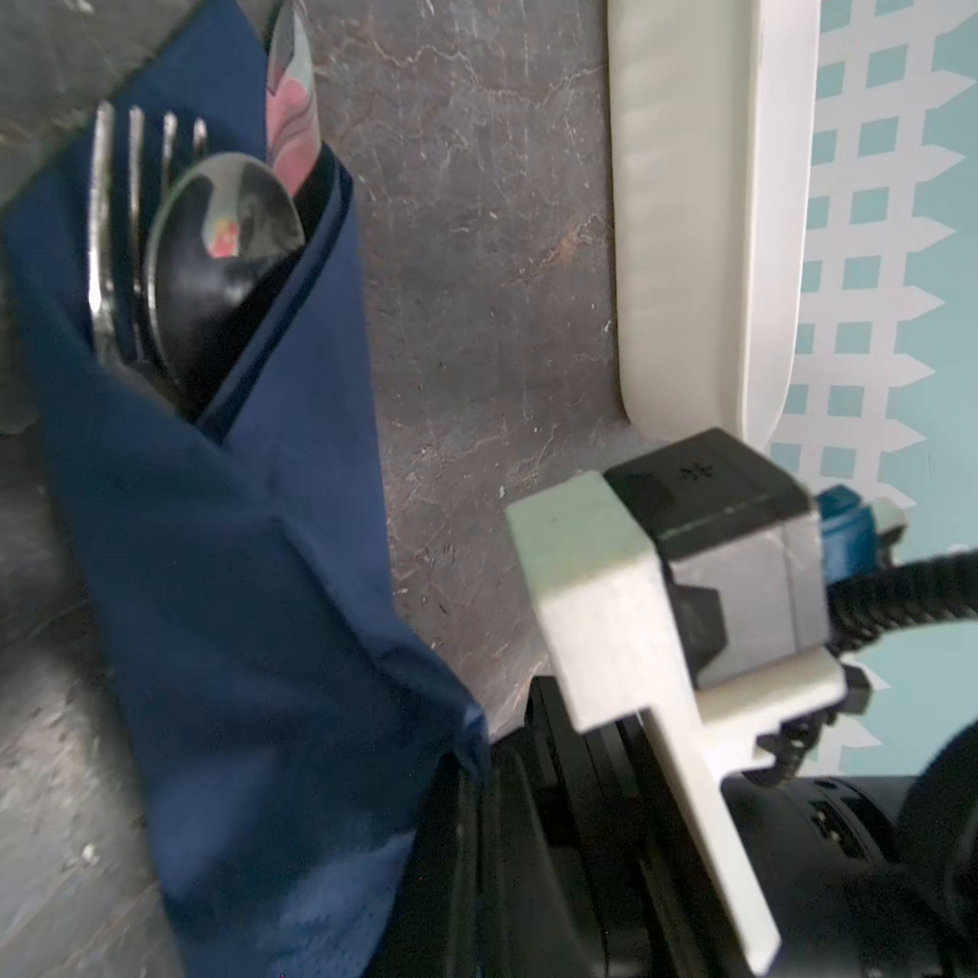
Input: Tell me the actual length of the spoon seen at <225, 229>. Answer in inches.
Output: 1.5 in
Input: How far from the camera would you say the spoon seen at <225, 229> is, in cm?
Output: 10.0 cm
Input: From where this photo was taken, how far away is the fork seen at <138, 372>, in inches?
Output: 3.9 in
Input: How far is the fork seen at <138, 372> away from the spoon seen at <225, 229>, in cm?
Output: 2.9 cm
